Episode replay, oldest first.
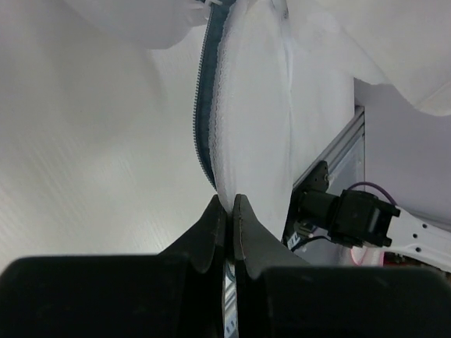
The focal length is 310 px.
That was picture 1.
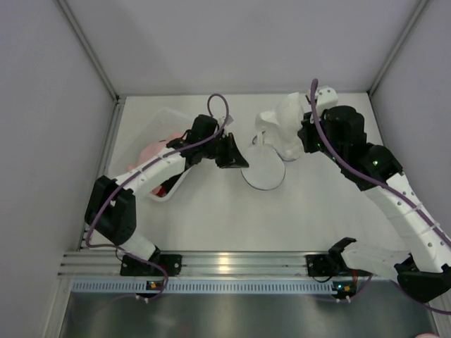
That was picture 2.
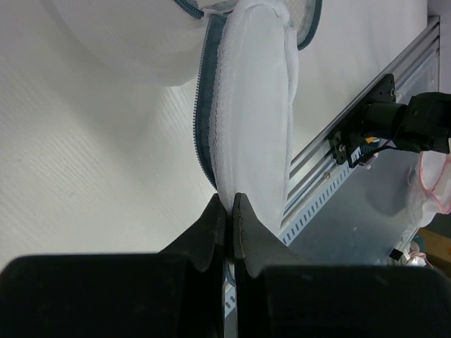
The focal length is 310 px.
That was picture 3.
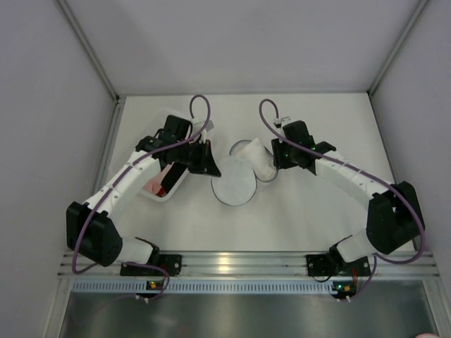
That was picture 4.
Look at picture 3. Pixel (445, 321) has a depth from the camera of 1.2 inches.
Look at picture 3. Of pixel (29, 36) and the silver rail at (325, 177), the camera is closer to pixel (29, 36).
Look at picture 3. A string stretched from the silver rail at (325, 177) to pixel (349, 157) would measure 2.4 inches.
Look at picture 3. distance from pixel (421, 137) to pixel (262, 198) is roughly 14.5 inches
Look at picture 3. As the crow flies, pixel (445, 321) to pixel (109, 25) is 11.2 inches.
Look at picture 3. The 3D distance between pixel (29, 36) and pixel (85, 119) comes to 2.9 inches.
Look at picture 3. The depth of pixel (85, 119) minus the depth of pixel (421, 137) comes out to -7.0 inches.
